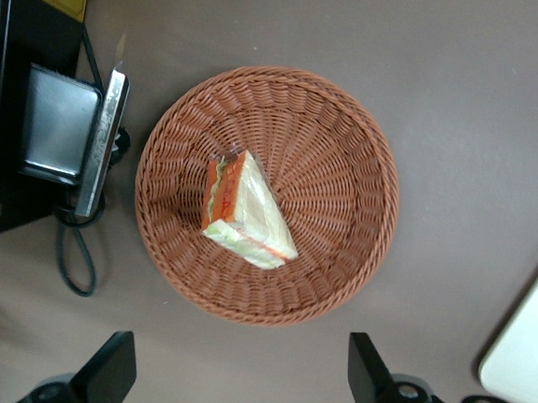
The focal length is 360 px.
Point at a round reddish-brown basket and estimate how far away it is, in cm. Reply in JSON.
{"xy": [343, 179], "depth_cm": 43.4}
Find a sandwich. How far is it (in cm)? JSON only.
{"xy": [245, 212], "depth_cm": 34.0}
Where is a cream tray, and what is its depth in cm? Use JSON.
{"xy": [536, 357], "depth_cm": 49.9}
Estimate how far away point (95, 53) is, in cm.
41.7
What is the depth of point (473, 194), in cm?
45.1
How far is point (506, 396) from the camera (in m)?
0.515
